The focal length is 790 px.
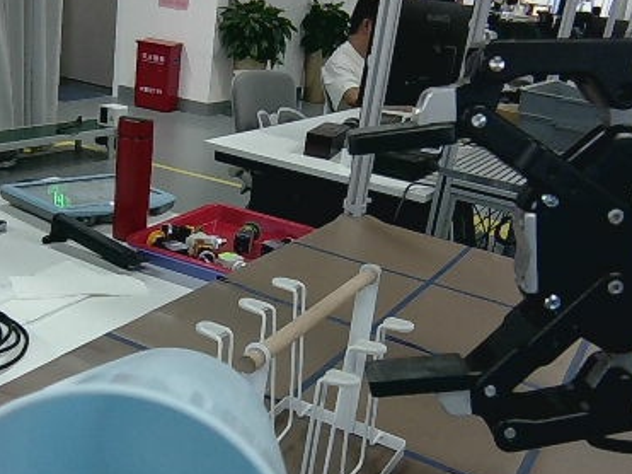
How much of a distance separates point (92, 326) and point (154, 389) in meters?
0.98

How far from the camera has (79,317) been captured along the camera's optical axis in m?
1.10

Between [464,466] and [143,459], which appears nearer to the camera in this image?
[143,459]

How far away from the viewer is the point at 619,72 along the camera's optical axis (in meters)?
0.27

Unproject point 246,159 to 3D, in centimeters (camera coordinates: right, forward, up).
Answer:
(-19.9, 224.1, 21.9)

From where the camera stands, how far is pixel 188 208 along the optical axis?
160.1 cm

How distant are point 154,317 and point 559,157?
761 mm

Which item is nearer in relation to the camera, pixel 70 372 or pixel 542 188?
pixel 542 188

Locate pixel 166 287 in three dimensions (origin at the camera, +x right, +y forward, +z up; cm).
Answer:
(-24.1, 125.4, -8.1)

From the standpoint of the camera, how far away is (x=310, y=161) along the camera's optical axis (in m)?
2.22

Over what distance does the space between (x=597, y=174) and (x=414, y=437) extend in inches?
22.54

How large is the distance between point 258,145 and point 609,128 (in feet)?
6.88

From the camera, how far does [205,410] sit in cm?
15.1

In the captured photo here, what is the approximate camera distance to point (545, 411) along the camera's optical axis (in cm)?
29.4

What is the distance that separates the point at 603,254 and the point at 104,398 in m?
0.17

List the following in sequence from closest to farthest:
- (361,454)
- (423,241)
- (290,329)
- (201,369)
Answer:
1. (201,369)
2. (290,329)
3. (361,454)
4. (423,241)

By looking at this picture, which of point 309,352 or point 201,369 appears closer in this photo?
point 201,369

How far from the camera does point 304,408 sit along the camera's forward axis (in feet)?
2.63

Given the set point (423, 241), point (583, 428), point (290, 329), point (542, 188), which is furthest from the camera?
point (423, 241)

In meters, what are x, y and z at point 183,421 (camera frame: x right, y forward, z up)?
(-0.036, 0.208, -0.050)

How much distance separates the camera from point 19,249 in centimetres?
130.7

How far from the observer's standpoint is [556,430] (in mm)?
295

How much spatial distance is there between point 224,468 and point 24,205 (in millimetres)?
1376
